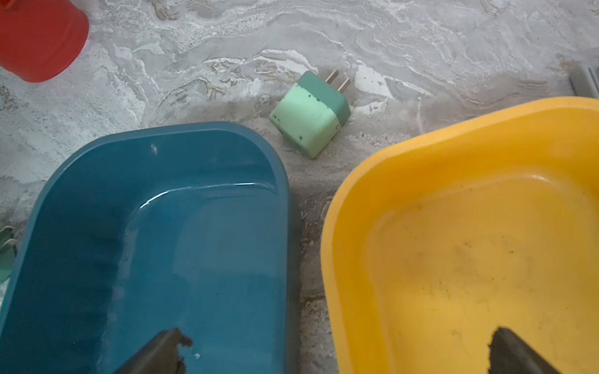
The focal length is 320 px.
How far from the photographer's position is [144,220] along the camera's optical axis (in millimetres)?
277

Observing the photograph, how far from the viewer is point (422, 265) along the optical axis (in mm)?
197

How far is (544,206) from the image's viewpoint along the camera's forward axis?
0.180 meters

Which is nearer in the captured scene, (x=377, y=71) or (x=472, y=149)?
(x=472, y=149)

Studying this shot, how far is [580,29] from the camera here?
0.656ft

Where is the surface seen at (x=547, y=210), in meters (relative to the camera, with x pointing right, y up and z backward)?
(0.151, -0.013, -0.179)

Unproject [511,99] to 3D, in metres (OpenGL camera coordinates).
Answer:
(0.147, 0.057, -0.204)

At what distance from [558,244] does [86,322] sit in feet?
1.014

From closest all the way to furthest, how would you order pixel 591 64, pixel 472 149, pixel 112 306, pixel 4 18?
pixel 472 149, pixel 591 64, pixel 112 306, pixel 4 18

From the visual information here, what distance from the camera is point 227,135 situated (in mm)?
201

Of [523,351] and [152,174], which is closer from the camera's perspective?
[523,351]

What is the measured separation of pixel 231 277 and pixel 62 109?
0.836 feet

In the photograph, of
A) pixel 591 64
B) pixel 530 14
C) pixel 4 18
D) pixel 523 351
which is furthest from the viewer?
pixel 4 18

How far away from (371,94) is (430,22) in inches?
2.95

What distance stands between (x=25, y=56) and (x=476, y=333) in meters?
0.446

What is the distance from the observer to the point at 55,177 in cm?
22.8

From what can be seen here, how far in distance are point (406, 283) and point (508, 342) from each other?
0.116 meters

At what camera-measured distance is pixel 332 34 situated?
27.0cm

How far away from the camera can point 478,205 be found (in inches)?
7.61

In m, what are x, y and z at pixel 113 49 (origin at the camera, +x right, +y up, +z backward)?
(-0.189, 0.133, -0.354)

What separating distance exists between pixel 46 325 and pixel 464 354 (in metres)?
0.251

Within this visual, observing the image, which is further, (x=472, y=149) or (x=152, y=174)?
(x=152, y=174)

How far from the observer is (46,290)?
0.227m
